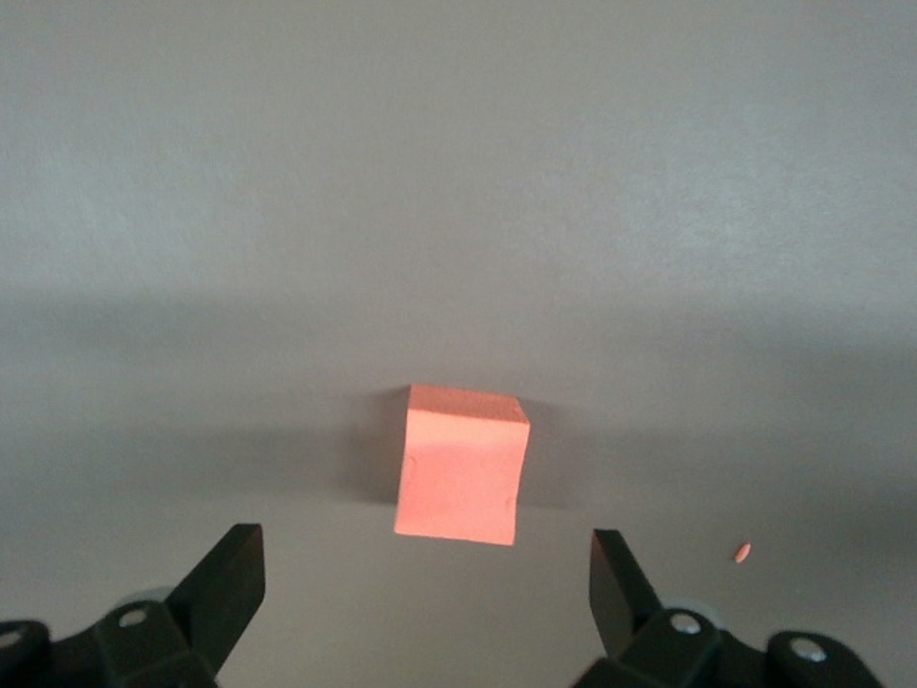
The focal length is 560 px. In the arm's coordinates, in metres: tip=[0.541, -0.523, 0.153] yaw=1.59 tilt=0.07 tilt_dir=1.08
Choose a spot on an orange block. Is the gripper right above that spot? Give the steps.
Orange block: at (466, 437)
Spot straight below the gripper: (429, 458)
Gap right in the picture ≈ 0.017 m
Gap up in the picture ≈ 0.009 m
Picture right, in the arm's axes = (cos(yaw), sin(yaw)) = (cos(1.59), sin(1.59)) = (-0.019, 1.000)
Picture up, in the arm's axes = (-sin(yaw), cos(yaw)) = (-1.000, -0.019)
Move = gap right * picture right + gap up * picture up = 0.017 * (-0.019, 1.000) + 0.009 * (-1.000, -0.019) = (-0.009, 0.017) m
Target = tip + move = (0.541, -0.523) + (-0.009, 0.017) = (0.532, -0.506) m
Distance to move = sqrt((-0.009)^2 + 0.017^2) = 0.019 m
Lined up (within 0.02 m)? 0.019 < 0.02, so yes
